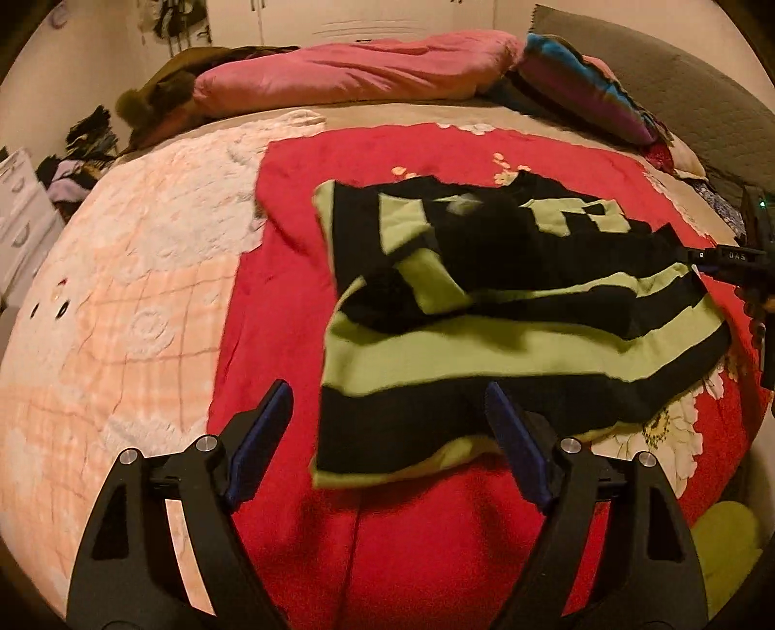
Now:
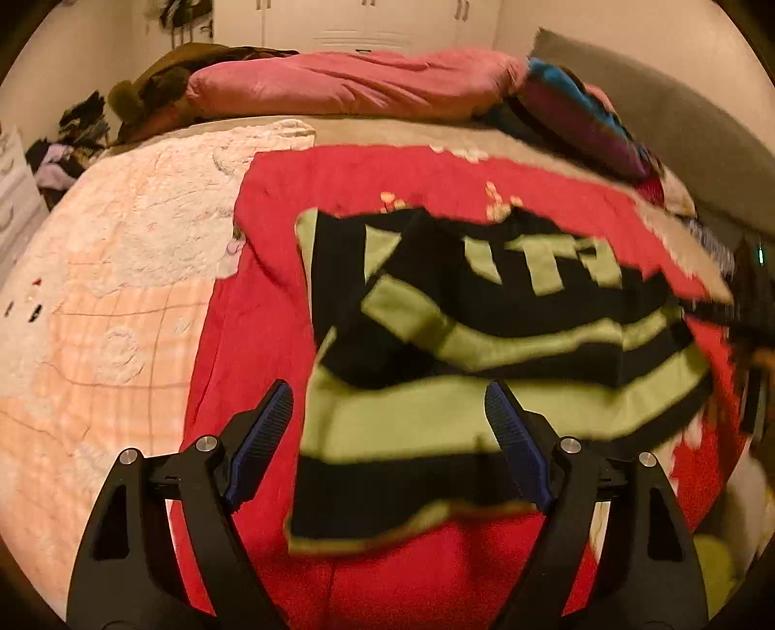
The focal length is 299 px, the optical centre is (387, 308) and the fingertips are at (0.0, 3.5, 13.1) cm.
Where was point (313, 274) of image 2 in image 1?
[333, 237]
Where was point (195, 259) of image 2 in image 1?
[220, 239]
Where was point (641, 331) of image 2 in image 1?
[654, 284]
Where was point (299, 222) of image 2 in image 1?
[317, 193]
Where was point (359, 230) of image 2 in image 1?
[373, 198]
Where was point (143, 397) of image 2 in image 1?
[173, 366]
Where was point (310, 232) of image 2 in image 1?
[328, 201]
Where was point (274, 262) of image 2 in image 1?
[295, 232]
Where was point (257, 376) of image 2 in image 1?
[283, 332]
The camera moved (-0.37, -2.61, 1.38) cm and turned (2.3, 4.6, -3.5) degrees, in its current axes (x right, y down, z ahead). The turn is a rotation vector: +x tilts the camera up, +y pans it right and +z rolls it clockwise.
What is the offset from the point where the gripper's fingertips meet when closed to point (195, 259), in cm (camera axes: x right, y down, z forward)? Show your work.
Same point in image 1: (220, 239)
Lens distortion: too large to triangulate
Estimated depth ≈ 26.3 cm
Right of the camera ≈ -20.1 cm
Down from the camera ≈ -5.1 cm
From the fingertips = (right, down, depth) − fingertips = (-20.1, -5.1, 26.3) − (0.0, 3.5, 13.1) = (-20.1, -8.6, 13.2) cm
Between the fingers? no
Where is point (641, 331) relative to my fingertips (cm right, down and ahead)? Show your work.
Same point in image 1: (654, 284)
Lens distortion: too large to triangulate
Estimated depth ≈ 20.7 cm
Right of the camera ≈ 24.1 cm
Down from the camera ≈ 2.2 cm
From the fingertips = (right, down, depth) − fingertips = (24.1, 2.2, 20.7) − (0.0, 3.5, 13.1) = (24.1, -1.3, 7.6) cm
Between the fingers? no
